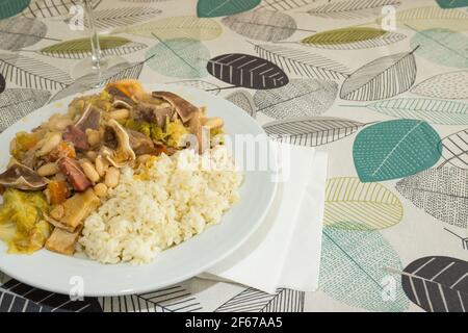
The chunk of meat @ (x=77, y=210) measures 2.0 centimetres across.
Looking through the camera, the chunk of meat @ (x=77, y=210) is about 67.3 centimetres away.
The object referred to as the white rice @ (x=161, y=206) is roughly 13.8 centimetres long.
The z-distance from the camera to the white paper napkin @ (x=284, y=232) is 70.9 centimetres.
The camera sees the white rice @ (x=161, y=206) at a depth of 67.7 centimetres.
